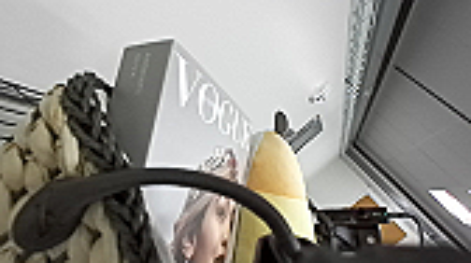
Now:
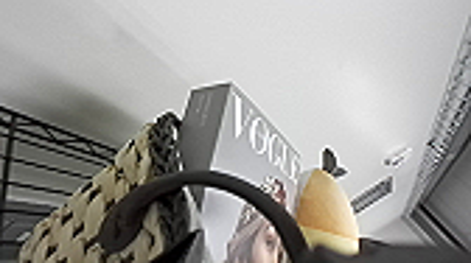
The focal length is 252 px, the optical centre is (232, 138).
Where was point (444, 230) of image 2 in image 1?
[369, 161]
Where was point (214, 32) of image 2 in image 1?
out of view
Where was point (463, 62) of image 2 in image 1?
[362, 1]
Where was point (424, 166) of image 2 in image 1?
[348, 104]
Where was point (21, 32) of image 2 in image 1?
out of view
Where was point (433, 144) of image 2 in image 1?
[351, 82]
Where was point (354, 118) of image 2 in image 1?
[274, 57]
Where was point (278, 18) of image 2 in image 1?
out of view
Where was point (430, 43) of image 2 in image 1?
out of view
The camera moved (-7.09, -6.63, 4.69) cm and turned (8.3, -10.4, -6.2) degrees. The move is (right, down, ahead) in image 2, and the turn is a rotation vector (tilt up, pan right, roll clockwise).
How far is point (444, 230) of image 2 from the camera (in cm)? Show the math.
In image 1: (369, 161)
Lens distortion: small
Without the rotation = (369, 161) rotated by (-8.3, 10.4, 6.2) degrees = (435, 224)
Shift in x = 435 - 444 = -9 px, too small to triangulate
Estimated depth ~ 288.7 cm
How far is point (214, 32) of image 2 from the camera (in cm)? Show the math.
In image 1: out of view, so can't triangulate
Estimated depth ~ 42.3 cm
